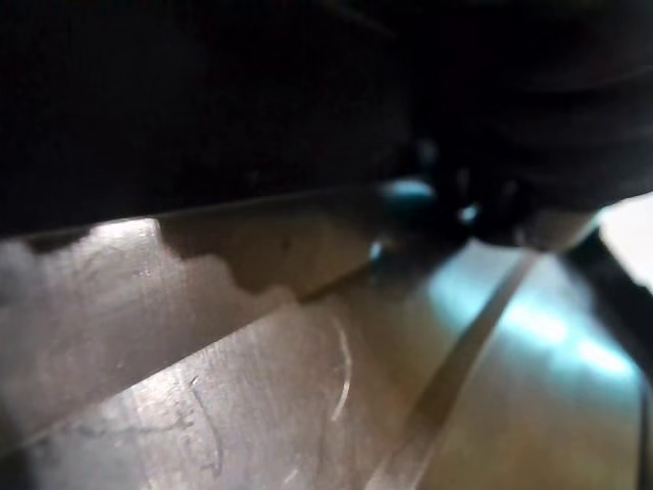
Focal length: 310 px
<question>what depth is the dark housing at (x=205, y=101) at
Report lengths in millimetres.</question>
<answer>51 mm</answer>
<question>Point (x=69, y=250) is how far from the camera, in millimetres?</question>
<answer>38 mm</answer>
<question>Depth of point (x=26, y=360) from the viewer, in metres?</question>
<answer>0.035 m</answer>
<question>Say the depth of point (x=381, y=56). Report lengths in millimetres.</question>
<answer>69 mm</answer>
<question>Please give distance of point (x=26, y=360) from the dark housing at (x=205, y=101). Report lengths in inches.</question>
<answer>1.7 in</answer>
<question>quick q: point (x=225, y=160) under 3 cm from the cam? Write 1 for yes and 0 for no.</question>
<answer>0</answer>
